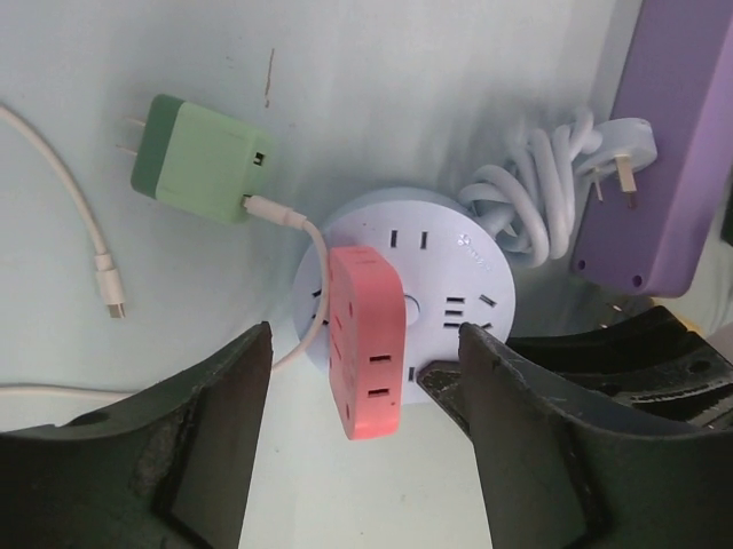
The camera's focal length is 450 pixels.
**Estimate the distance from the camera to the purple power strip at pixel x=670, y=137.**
Approx. 8.1 inches

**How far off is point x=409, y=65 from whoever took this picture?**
Approx. 8.1 inches

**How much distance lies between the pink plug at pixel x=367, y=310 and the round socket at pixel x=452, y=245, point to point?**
Approx. 2.2 inches

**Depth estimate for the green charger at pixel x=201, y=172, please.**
Approx. 6.6 inches

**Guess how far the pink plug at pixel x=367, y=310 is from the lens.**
Approx. 5.8 inches

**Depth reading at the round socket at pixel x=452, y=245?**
Approx. 7.2 inches

